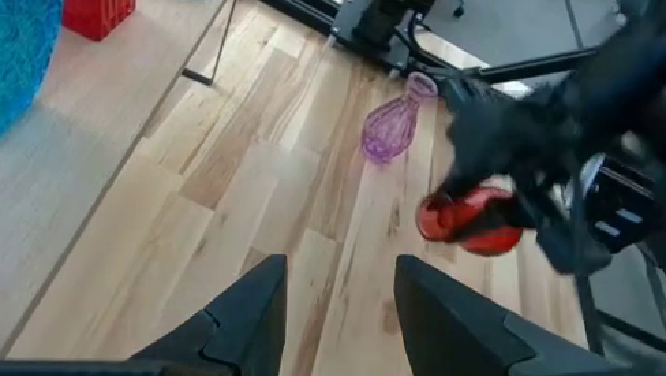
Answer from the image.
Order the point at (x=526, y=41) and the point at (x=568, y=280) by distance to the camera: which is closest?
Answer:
The point at (x=568, y=280).
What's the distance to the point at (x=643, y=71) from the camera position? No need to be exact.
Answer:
27 centimeters.
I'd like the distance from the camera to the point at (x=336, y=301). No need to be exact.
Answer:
42 centimeters.
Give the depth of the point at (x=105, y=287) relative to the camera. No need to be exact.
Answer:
33 centimeters.
